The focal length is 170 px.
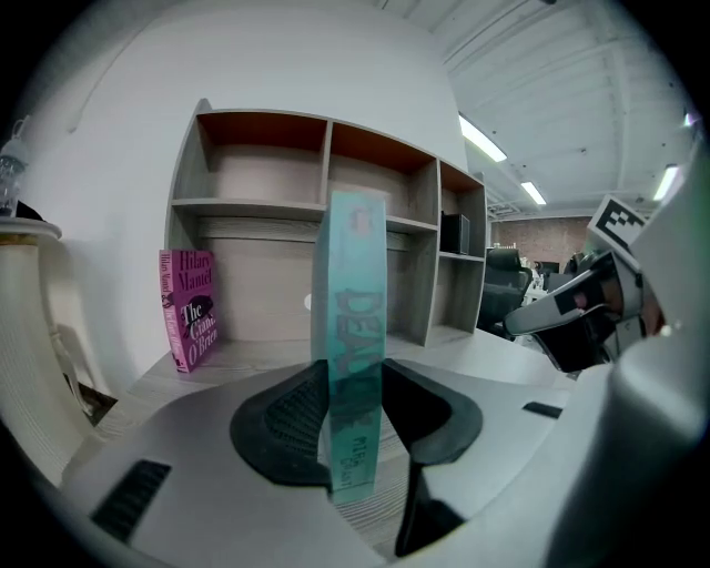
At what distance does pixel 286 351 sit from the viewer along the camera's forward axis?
38.6cm

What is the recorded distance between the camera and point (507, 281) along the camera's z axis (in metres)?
1.08

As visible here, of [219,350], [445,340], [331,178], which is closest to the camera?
[219,350]

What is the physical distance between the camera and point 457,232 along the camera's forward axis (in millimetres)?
432

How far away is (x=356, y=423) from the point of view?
3.56 inches

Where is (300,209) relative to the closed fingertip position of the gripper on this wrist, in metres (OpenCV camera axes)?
(-0.112, -0.195, 0.193)

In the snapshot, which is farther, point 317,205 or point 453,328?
point 453,328

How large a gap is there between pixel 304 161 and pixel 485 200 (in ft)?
2.00

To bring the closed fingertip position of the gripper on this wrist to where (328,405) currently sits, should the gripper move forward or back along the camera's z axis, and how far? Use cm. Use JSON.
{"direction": "back", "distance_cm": 2.0}

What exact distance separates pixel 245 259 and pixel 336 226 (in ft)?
1.27

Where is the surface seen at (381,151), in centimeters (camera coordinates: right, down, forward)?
(7.5, -35.7, 38.8)

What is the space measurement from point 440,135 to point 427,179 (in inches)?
14.66

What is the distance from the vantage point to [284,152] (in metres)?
0.37

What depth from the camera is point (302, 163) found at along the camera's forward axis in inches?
15.46

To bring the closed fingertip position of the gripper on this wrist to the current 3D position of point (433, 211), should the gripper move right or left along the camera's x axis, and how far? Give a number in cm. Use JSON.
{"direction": "right", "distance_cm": 21.2}

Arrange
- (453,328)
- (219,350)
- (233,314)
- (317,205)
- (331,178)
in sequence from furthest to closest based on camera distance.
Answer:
(453,328)
(331,178)
(233,314)
(219,350)
(317,205)

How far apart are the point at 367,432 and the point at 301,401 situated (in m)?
0.07

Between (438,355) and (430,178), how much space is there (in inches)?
19.59

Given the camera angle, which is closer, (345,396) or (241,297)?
(345,396)

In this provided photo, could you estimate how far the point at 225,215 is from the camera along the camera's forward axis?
0.32m

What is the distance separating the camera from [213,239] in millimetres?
341

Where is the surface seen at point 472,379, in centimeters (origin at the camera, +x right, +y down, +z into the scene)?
(5.0, 4.1, 5.6)

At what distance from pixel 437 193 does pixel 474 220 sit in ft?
0.84

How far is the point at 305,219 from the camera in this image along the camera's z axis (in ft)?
1.25

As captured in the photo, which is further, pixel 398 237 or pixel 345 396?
pixel 398 237

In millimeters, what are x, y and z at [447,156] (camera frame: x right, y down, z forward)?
(396, -526, 553)

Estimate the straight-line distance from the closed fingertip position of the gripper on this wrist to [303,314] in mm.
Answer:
374
